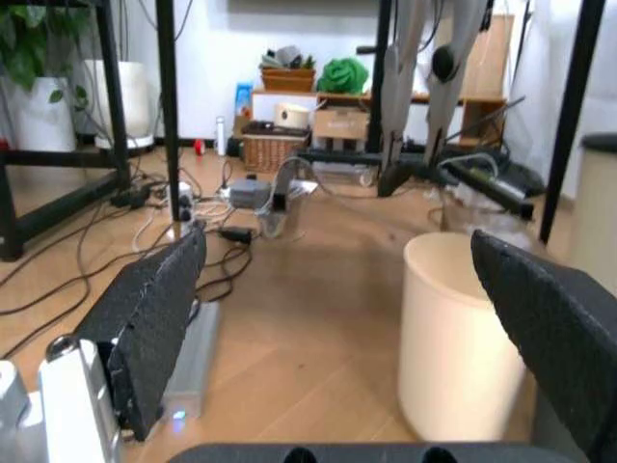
[INFO] distance from camera to the spot at (592, 238): 40 cm
[INFO] depth of the spot at (27, 164): 167 cm
[INFO] deeper object, the spot at (92, 293) vs the spot at (372, 423): the spot at (92, 293)
[INFO] camera depth of the spot at (361, 280): 104 cm
[INFO] depth of the spot at (276, 160): 207 cm
[INFO] distance camera to the spot at (372, 154): 189 cm
